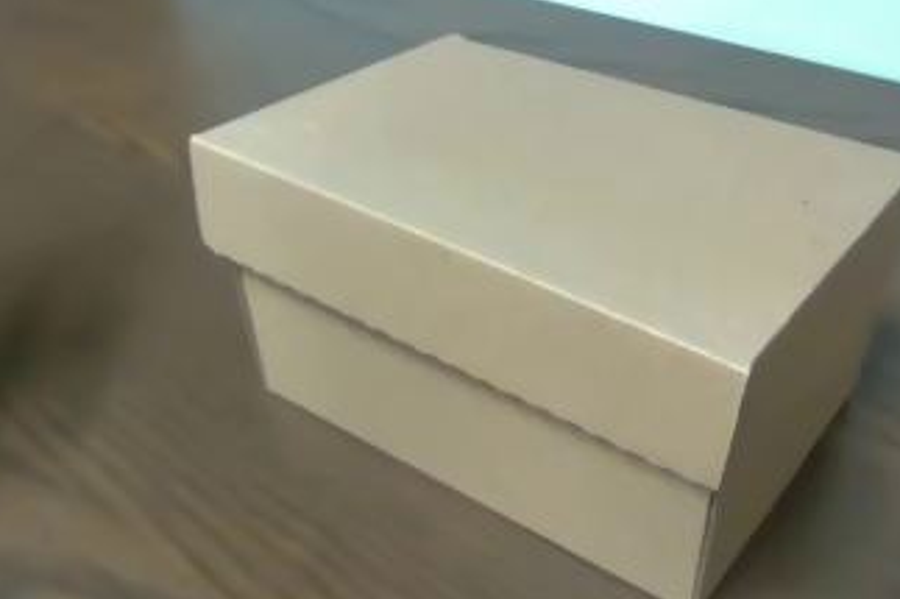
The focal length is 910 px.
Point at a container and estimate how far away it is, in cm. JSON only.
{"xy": [555, 243], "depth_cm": 24.3}
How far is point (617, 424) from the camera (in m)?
0.242
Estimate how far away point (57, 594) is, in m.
0.289
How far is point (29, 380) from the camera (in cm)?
37.0
